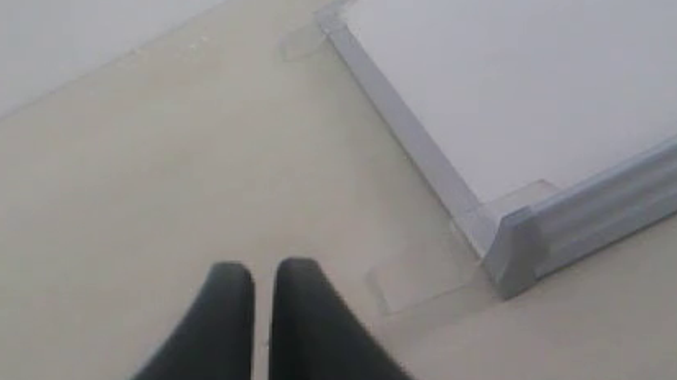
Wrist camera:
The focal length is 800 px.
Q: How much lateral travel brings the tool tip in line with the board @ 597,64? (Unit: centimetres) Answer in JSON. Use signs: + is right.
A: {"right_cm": 15.9}
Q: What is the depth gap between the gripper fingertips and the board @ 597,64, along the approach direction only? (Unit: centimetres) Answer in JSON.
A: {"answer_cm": 28.0}
